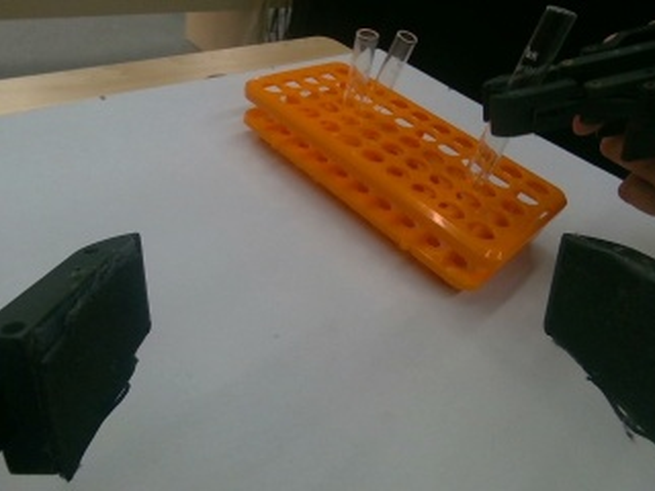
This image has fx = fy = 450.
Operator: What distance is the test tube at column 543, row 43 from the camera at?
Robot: 23.9 centimeters
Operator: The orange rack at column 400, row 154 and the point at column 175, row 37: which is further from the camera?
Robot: the point at column 175, row 37
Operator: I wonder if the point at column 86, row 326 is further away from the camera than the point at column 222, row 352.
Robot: no
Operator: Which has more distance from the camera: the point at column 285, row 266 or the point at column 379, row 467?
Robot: the point at column 285, row 266
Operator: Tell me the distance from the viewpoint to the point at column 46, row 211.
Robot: 27.4 centimeters
